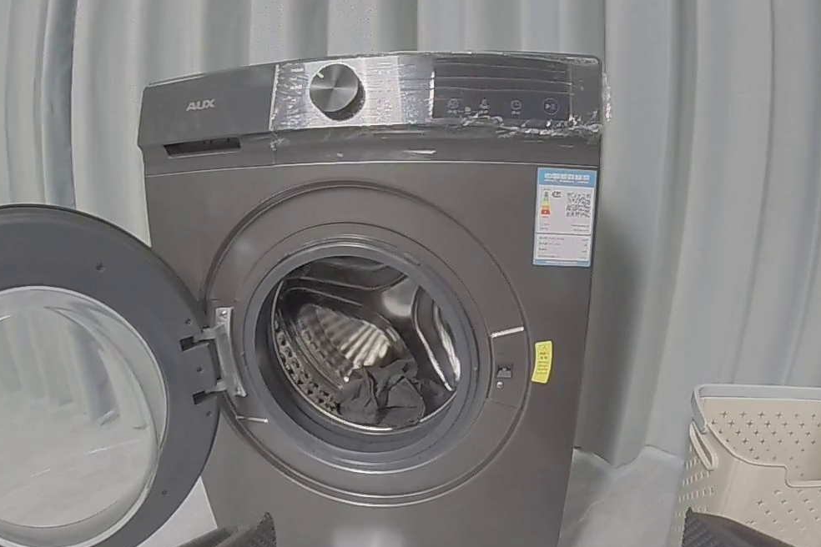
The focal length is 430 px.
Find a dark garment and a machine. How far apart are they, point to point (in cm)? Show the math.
Dark garment: pixel (384, 395), depth ≈ 70.2 cm
Machine: pixel (267, 311), depth ≈ 57.7 cm
Offset across the image ≈ 20.1 cm
Depth offset = 70.2 − 57.7 = 12.5 cm
Straight-line distance = √(offset across the image² + depth offset²) = √(20.1² + 12.5²) = 23.7 cm
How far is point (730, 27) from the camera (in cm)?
77.5
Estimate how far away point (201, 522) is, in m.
0.794
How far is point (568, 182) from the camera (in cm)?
47.3
